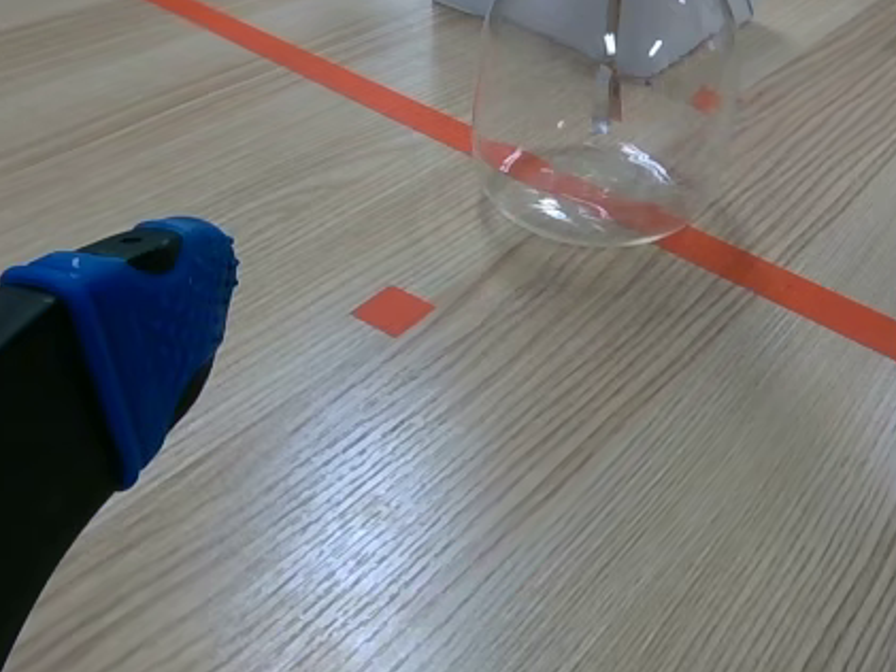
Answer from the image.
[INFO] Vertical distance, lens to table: 17.9 cm.
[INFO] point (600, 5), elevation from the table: 8.8 cm.
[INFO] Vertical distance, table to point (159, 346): 11.3 cm.
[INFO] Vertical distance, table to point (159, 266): 12.0 cm.
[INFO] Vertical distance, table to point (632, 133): 5.4 cm.
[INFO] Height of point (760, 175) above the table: 0.0 cm.
